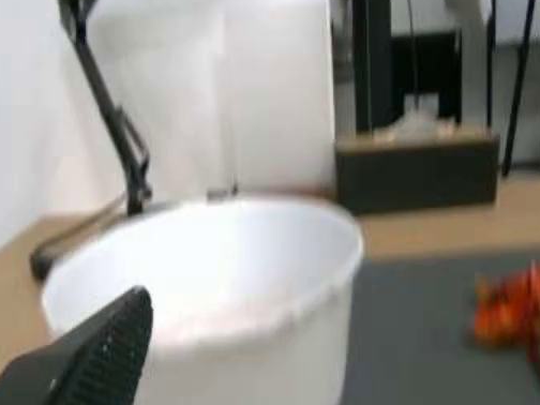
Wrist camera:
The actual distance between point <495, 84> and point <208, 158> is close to 2.242 metres.
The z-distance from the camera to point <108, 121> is 0.752 metres.
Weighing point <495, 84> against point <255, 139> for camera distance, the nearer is point <255, 139>.
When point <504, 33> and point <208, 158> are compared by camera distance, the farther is point <504, 33>.
